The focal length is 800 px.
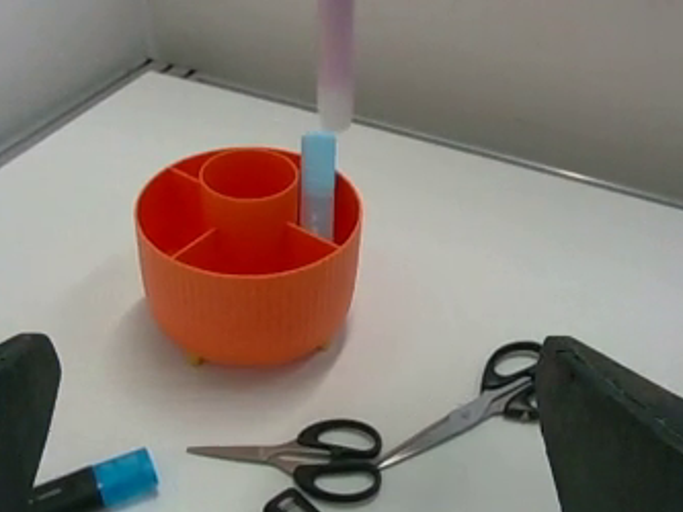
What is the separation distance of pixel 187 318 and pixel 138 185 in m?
0.254

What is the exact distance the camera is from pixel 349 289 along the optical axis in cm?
52.5

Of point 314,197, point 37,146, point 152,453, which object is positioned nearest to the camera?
point 152,453

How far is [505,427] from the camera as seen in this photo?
0.508 meters

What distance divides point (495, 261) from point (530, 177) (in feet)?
0.464

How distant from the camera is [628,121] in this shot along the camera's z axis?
793 millimetres

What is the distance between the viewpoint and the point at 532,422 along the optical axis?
0.512 metres

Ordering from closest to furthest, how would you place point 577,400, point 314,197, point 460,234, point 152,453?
point 577,400 < point 152,453 < point 314,197 < point 460,234

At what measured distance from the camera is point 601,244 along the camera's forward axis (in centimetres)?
67.3

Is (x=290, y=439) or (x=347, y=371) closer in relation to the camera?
(x=290, y=439)

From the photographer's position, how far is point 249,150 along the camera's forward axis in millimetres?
531

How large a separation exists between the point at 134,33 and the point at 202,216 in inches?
19.98

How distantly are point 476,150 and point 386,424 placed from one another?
0.376 metres

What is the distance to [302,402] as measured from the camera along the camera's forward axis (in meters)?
0.514

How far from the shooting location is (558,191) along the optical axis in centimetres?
73.5

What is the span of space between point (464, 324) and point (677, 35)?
1.185 feet

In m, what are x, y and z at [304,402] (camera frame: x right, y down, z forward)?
(-0.024, 0.094, 0.514)

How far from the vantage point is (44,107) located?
82.8 cm

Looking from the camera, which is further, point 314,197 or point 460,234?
point 460,234

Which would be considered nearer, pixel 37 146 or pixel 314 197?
pixel 314 197

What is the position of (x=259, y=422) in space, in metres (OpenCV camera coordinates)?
(-0.051, 0.104, 0.498)

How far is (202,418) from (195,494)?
5.6 centimetres

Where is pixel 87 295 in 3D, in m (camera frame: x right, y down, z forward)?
(-0.186, 0.029, 0.581)
